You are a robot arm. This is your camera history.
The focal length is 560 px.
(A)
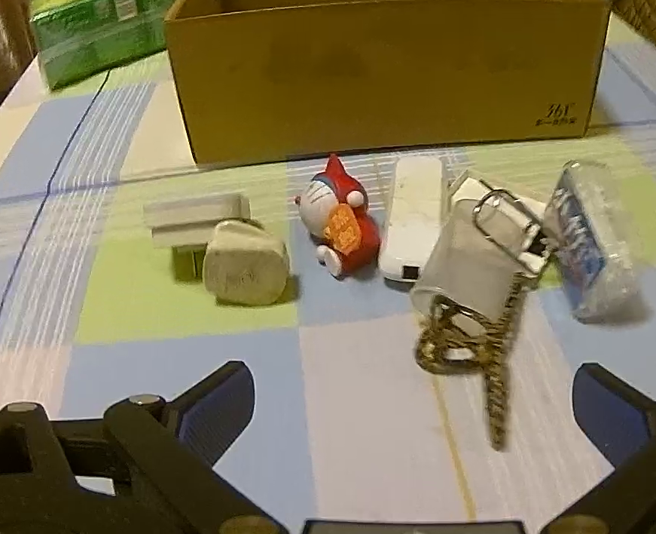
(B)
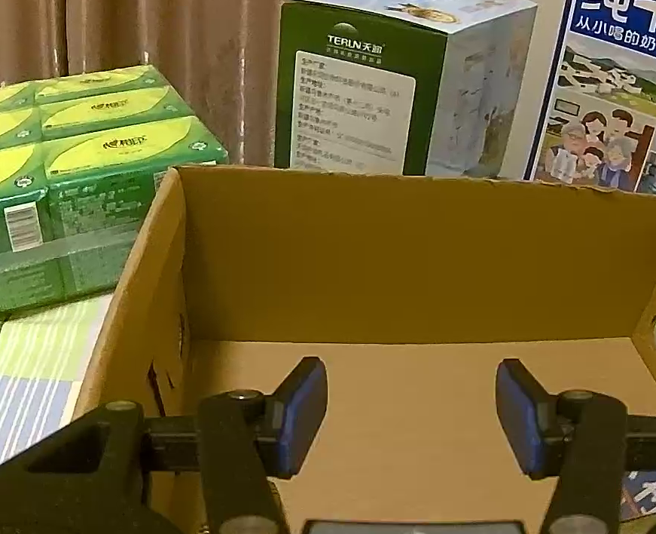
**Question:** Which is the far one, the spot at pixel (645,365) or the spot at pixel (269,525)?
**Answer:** The spot at pixel (645,365) is further.

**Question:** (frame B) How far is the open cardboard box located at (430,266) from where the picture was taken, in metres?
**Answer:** Somewhere near 0.336 meters.

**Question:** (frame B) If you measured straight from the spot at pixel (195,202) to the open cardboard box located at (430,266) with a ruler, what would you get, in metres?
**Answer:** Approximately 0.143 meters.

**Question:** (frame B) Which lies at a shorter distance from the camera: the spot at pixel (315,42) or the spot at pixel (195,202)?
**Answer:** The spot at pixel (195,202) is the nearer one.

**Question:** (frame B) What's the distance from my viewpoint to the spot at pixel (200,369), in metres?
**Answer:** Roughly 0.348 meters.

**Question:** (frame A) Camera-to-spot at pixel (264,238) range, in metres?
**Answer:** I'd estimate 0.327 meters.

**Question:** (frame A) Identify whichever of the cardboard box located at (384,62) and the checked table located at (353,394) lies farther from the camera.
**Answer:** The cardboard box, by depth.

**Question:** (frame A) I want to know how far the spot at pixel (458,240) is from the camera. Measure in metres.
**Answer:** Depth: 0.302 meters.

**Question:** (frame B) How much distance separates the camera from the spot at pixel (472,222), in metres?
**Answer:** About 0.317 meters from the camera.

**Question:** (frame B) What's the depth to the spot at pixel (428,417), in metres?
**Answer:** About 0.328 meters from the camera.

